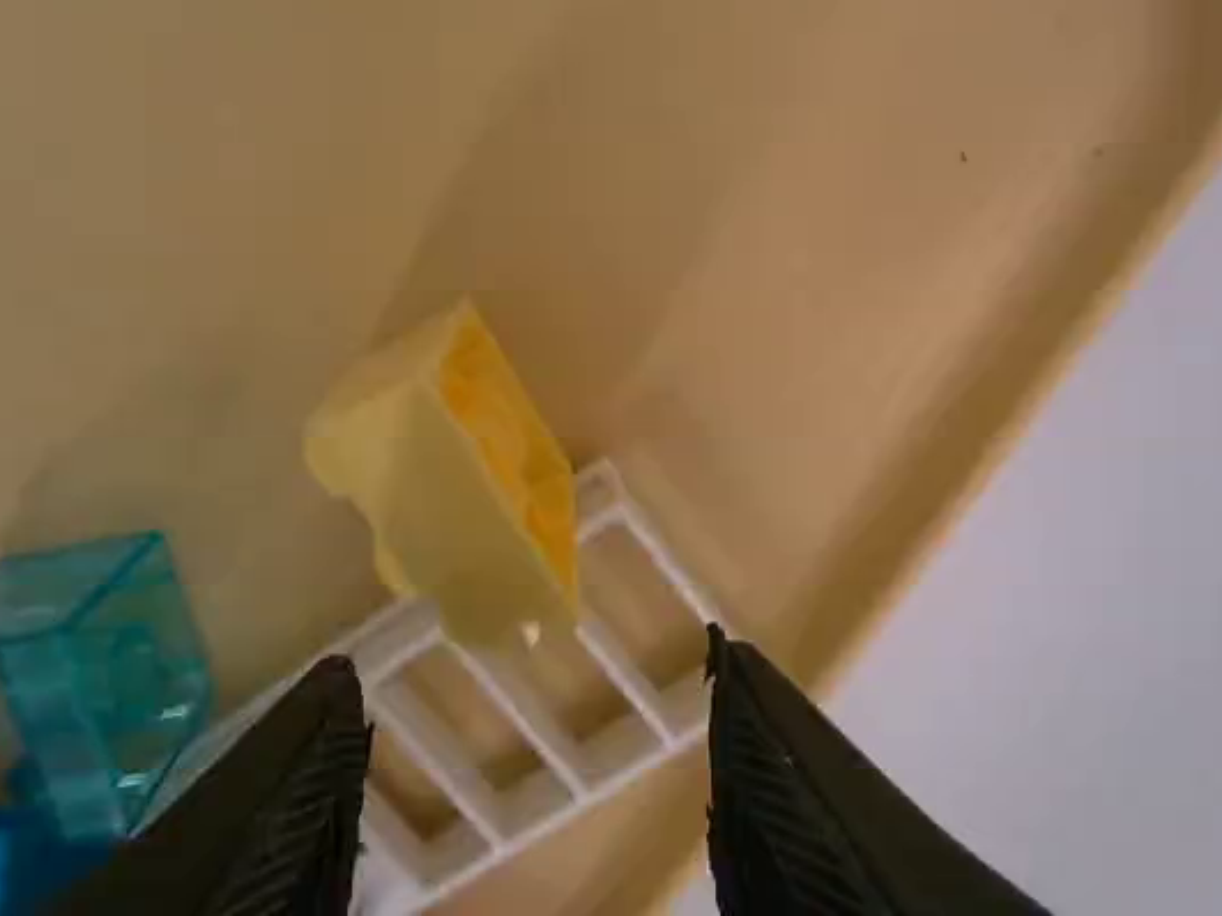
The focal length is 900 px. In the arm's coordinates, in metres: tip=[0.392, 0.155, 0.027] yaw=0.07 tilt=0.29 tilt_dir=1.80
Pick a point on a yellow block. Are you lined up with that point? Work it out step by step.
Yellow block: pixel (447, 468)
Spot straight below the gripper: (549, 549)
Offset right in the image: about -0.008 m
Offset up in the image: about 0.026 m
Image right, in the arm's axes = (cos(yaw), sin(yaw)) = (cos(0.07), sin(0.07)) = (0.998, 0.070)
Image up, in the arm's axes = (-sin(yaw), cos(yaw)) = (-0.070, 0.998)
Move = offset right * image right + offset up * image up = -0.008 * (0.998, 0.070) + 0.026 * (-0.070, 0.998) = (-0.010, 0.025) m
Target = tip + move = (0.392, 0.155) + (-0.010, 0.025) = (0.382, 0.180) m
Length of the move = sqrt((-0.010)^2 + 0.025^2) = 0.027 m
Lined up (within 0.02 m)? 0.027 >= 0.02, so no
